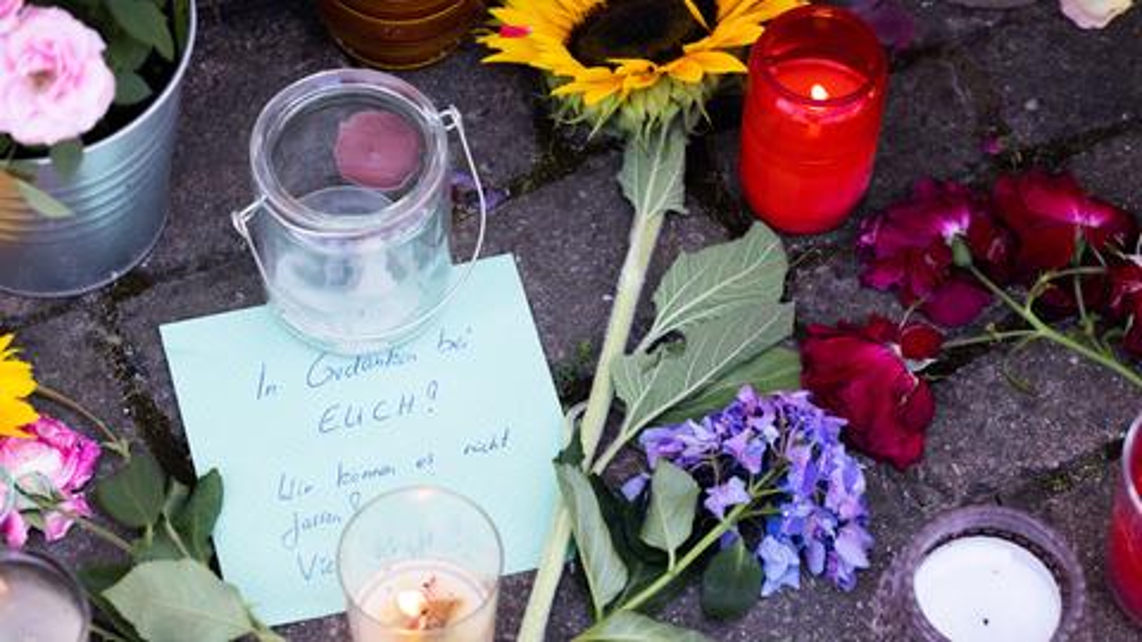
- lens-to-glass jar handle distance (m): 1.30
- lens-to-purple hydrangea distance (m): 1.22
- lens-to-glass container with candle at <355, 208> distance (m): 1.31
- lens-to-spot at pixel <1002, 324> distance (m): 1.31
